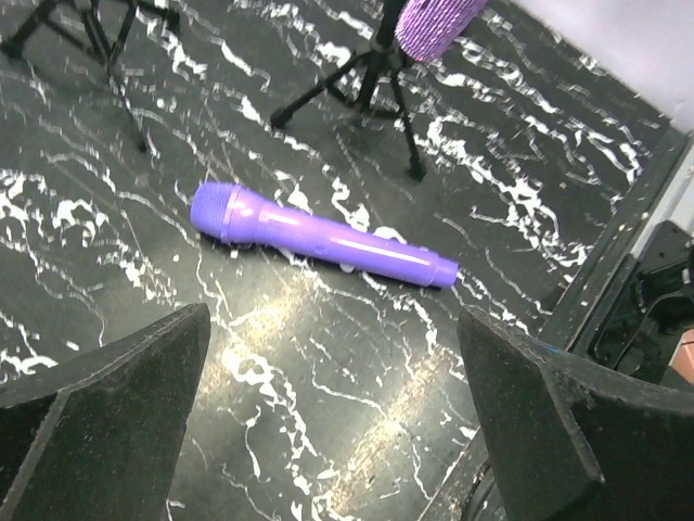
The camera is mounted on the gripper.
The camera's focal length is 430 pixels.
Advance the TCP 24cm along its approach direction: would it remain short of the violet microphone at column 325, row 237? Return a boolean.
false
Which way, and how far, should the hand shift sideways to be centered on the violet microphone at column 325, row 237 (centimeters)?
left by 1.0cm
